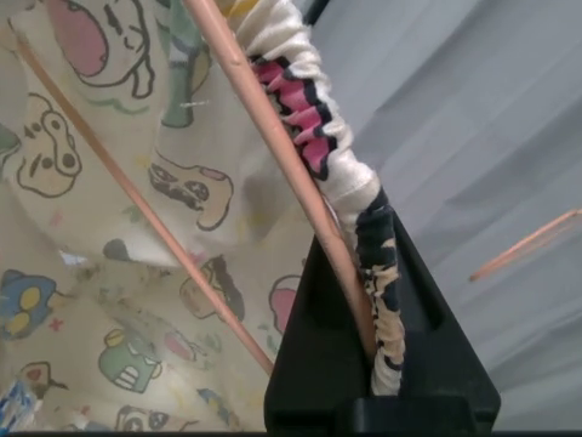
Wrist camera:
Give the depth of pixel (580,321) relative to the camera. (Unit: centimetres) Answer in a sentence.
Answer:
Pixel (580,321) is at a depth of 97.7 cm.
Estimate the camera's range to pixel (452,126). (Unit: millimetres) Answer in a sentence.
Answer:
The distance between the lens and pixel (452,126) is 1221 mm.
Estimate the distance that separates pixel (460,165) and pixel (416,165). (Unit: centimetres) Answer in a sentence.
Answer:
The segment joining pixel (460,165) and pixel (416,165) has a length of 16.7 cm.
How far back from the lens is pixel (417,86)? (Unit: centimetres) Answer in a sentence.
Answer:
The z-distance from the camera to pixel (417,86) is 128.1 cm.
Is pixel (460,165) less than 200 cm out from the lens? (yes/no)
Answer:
yes
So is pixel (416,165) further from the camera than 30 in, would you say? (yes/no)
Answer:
yes
